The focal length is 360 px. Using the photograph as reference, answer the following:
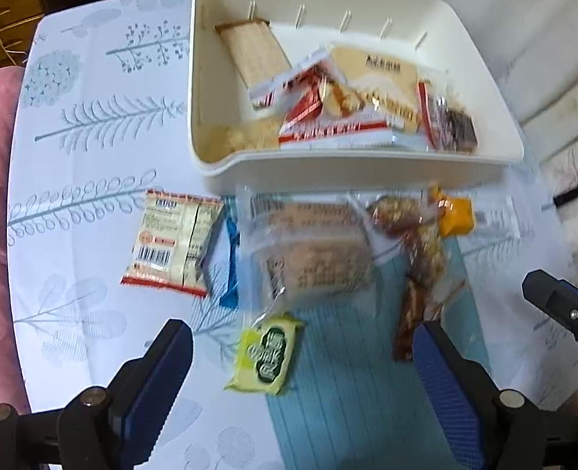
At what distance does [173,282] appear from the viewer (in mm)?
259

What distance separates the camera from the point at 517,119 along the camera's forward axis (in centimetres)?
43.4

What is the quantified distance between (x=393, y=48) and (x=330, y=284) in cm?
34.7

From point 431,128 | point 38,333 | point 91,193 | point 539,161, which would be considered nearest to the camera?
point 38,333

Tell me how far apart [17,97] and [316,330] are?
57.2 centimetres

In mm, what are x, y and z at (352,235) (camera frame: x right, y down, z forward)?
(48, 0, 267)

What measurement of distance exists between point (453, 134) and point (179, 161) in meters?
0.266

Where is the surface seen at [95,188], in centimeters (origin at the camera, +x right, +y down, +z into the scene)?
(-16.9, -4.0, 27.5)

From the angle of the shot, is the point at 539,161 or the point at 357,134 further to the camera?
the point at 539,161

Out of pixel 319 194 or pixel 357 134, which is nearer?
pixel 357 134

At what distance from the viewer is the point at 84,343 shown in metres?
0.238

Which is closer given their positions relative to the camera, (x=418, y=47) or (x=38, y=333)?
(x=38, y=333)

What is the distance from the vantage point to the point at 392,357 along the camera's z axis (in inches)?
11.32

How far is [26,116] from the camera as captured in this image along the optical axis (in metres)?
0.278

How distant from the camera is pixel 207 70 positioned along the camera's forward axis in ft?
1.081

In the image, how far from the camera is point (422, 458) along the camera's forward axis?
26.4 cm

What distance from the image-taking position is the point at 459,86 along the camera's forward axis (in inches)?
14.37

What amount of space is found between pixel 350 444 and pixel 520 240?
0.303 meters

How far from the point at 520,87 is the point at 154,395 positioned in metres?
0.564

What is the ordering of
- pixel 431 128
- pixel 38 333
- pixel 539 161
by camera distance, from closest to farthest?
pixel 38 333 → pixel 431 128 → pixel 539 161

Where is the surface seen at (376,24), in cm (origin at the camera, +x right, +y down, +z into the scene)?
(11.0, -26.9, 38.7)

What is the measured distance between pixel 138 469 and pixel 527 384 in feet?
1.312

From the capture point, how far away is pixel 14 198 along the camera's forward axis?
0.255m
